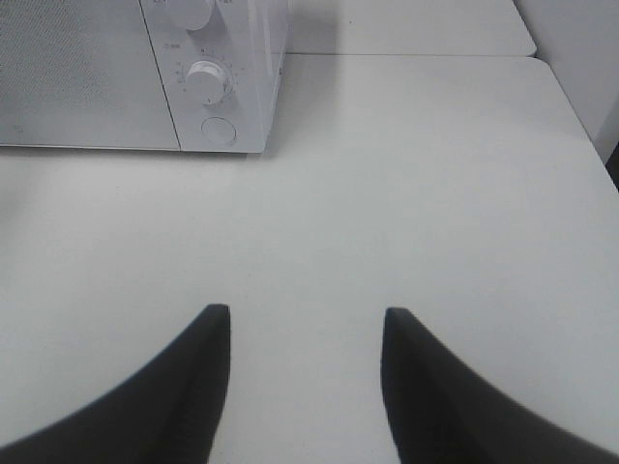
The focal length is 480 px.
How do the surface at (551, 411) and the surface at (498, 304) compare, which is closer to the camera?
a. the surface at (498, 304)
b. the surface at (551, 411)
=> b.
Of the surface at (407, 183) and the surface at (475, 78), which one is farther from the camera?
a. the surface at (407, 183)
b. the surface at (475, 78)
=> b.
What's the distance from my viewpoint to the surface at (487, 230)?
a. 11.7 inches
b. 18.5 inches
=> b.
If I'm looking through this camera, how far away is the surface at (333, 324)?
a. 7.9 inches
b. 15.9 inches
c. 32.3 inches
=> b.
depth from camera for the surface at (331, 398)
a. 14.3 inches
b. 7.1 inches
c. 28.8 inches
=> a.
